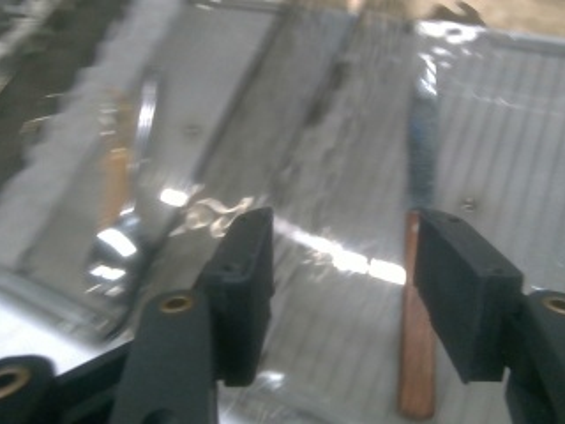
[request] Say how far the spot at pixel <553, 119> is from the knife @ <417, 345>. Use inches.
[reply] 6.1
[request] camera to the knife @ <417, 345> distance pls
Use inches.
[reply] 7.2
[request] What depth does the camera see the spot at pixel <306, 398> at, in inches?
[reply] 7.5
